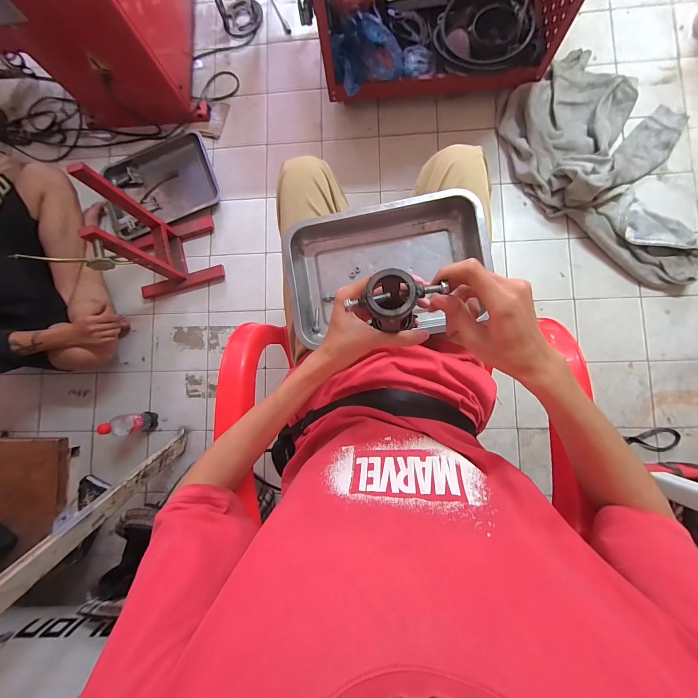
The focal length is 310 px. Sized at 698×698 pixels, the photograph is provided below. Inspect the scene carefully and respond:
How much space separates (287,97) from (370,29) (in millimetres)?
398

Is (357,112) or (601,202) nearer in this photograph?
(601,202)

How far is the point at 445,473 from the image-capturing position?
1.175 feet

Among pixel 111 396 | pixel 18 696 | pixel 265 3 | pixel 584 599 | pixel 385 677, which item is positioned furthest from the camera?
pixel 265 3

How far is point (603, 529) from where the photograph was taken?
1.093 feet

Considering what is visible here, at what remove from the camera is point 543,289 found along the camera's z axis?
3.579ft

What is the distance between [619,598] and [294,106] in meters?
1.573

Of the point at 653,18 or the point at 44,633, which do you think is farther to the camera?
the point at 653,18

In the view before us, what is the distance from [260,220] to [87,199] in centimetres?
66.6

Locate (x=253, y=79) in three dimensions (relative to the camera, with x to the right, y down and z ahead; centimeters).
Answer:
(-38.9, -109.8, 127.2)

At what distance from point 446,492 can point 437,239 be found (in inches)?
15.25

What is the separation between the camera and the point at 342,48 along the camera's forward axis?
1006 mm

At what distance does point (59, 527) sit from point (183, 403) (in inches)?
19.29

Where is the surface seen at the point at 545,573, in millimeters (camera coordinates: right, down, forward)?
(158, 181, 250)

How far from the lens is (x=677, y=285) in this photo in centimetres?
100.9

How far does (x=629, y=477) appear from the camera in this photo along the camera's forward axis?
333mm

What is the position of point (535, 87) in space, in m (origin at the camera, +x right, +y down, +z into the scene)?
(0.625, -0.873, 1.042)

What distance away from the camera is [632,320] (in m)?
1.036

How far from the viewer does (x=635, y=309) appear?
1.035 m

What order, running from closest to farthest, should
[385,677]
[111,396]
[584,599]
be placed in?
[385,677], [584,599], [111,396]

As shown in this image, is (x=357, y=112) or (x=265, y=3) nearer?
(x=357, y=112)

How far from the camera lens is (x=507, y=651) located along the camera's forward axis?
194 mm

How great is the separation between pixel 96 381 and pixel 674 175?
2206 mm
